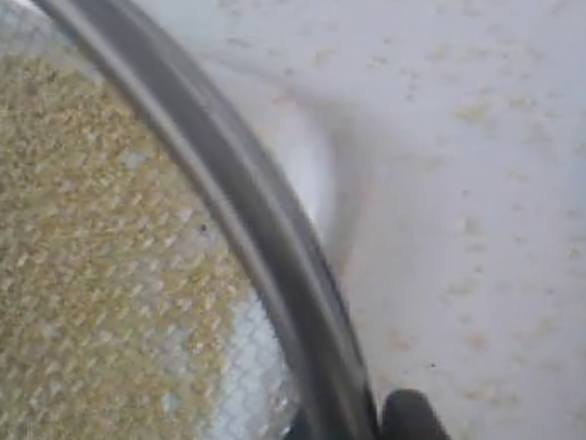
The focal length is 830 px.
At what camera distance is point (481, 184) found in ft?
0.736

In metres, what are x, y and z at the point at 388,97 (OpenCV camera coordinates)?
(0.026, -0.033, 0.225)

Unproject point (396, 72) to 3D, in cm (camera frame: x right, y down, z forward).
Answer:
(2.8, -4.0, 22.5)

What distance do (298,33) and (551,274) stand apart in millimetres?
95

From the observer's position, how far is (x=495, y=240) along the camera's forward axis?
225 mm

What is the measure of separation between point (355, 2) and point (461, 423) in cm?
11.9

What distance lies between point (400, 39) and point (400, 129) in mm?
24

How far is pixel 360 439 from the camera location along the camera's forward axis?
0.098 metres

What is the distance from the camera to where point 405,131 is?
225 millimetres

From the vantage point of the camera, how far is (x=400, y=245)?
228 millimetres

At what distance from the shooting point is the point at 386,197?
0.745 ft

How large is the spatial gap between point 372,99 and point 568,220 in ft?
0.204

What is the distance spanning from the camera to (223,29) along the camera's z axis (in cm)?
22.9

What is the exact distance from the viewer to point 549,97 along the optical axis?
22.1cm

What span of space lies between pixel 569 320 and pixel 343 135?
0.080 metres

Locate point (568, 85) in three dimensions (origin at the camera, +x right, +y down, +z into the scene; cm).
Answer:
(7.3, -3.6, 22.0)

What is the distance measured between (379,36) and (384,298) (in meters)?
0.071

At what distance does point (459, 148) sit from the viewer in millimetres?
224
